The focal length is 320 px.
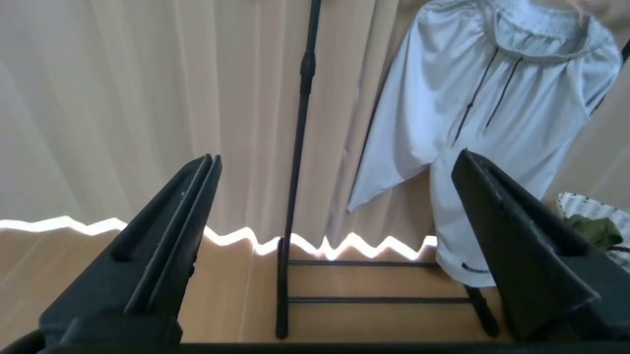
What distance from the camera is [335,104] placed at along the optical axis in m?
0.90

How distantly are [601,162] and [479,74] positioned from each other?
2.401ft

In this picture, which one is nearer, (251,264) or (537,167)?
(537,167)

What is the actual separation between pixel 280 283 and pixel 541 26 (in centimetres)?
98.5

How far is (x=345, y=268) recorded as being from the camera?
3.965ft

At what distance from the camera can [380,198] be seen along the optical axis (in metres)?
1.12

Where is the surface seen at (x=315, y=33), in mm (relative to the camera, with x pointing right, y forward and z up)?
(8, 625, 274)

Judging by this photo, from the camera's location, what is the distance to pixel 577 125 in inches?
24.00

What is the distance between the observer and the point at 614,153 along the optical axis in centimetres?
104.6

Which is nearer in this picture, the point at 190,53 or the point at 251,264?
the point at 190,53

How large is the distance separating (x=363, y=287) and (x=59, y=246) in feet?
3.68

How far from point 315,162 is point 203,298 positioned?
58.5cm

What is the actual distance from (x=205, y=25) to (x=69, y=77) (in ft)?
1.34

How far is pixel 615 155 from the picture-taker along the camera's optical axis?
1049 mm

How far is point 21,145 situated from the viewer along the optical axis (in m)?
0.97

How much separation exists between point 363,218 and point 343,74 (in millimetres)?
572

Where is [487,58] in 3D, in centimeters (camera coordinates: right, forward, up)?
(37.2, 67.4, 24.5)

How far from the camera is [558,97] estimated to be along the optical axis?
24.47 inches

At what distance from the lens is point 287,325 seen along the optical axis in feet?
3.32

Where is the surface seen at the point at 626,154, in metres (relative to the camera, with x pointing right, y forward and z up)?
(1.042, 1.051, 0.063)

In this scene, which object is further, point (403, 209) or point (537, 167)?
point (403, 209)
